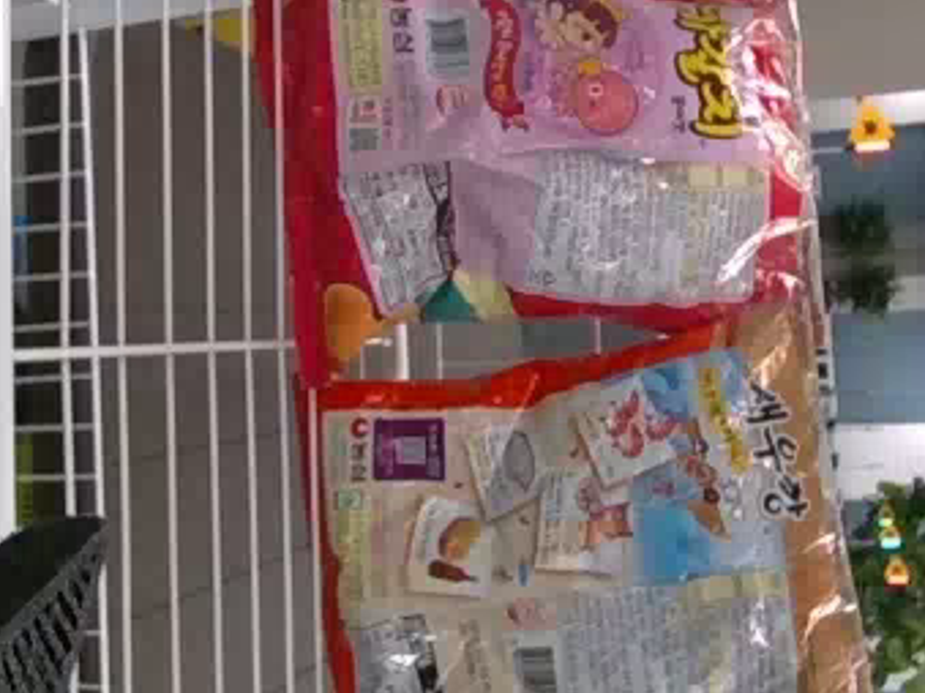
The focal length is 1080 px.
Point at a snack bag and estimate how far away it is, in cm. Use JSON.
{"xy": [574, 544], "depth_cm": 40.0}
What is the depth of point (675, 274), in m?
0.423
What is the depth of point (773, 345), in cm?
42.0
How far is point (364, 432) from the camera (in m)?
0.425
